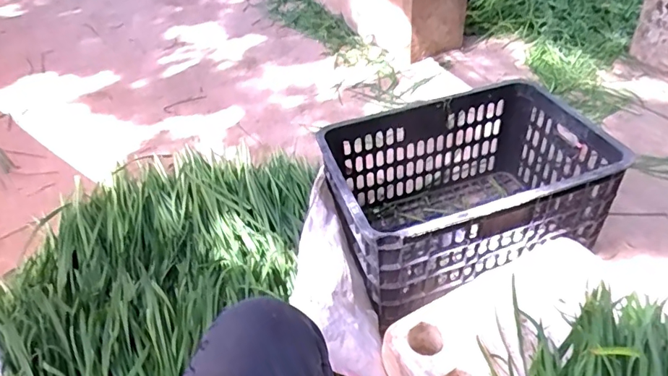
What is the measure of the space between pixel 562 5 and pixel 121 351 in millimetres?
1731

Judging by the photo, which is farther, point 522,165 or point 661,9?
point 661,9

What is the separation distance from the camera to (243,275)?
2.726ft

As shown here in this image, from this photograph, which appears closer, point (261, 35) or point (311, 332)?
point (311, 332)

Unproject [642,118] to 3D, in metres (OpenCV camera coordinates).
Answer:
(0.838, -0.188, 1.277)

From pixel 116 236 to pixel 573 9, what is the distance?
165.1 centimetres

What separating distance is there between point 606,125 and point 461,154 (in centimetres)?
48.7

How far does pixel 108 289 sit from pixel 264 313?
1.510 feet

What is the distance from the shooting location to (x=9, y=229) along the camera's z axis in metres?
1.145

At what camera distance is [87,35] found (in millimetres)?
1787

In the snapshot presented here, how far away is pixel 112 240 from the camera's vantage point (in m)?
0.888

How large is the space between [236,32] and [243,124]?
712 millimetres

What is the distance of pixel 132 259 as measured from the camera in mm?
851

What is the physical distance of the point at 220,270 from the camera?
0.831m

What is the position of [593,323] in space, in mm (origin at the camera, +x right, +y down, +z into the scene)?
(341, 179, 619)

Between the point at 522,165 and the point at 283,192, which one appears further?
the point at 522,165

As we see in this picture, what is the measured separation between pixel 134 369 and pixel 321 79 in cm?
115.1

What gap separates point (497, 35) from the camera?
1741mm

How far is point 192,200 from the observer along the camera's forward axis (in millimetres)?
920

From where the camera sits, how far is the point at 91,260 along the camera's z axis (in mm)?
813

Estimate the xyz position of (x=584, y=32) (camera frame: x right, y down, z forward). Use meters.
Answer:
(0.855, -0.529, 1.604)

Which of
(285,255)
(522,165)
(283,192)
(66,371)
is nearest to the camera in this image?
(66,371)

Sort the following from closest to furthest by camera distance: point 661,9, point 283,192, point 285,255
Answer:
1. point 285,255
2. point 283,192
3. point 661,9
